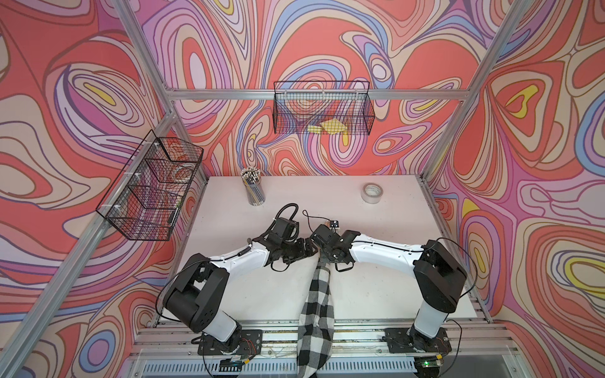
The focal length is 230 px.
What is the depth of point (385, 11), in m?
0.75
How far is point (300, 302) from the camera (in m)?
0.82
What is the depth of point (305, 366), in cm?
66.2
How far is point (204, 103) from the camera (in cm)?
95.3
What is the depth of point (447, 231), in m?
1.07
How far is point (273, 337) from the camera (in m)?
0.77
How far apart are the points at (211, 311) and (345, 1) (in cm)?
94.2
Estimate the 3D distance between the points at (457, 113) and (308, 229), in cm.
82.2
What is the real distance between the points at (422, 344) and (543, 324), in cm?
34.7
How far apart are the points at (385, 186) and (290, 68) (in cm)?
71.9
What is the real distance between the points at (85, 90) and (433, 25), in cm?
105.1
